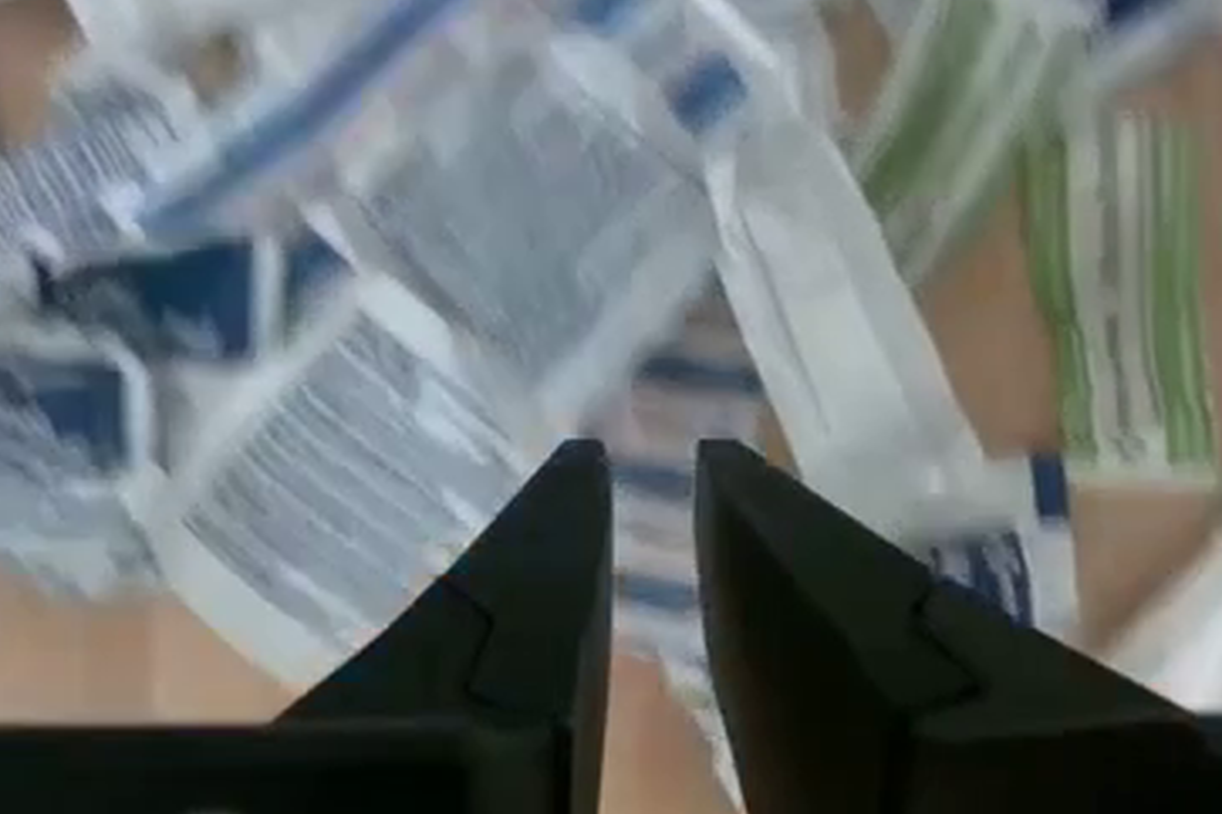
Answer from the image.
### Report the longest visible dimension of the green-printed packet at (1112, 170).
The length of the green-printed packet at (1112, 170) is about 0.051 m.

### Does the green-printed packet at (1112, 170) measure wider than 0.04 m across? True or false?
False

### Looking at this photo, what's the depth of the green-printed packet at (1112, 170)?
In camera coordinates, the green-printed packet at (1112, 170) has a depth of 0.154 m.

